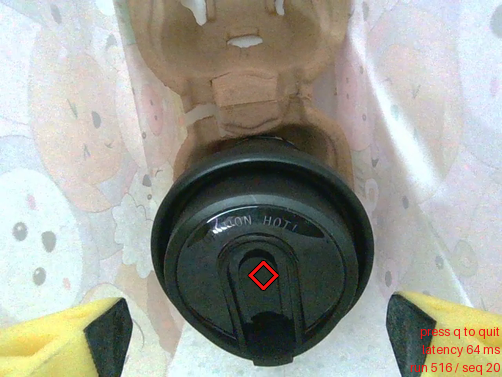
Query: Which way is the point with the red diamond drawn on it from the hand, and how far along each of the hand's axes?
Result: right: 0.2 cm, up: 0.0 cm, forward: 1.5 cm
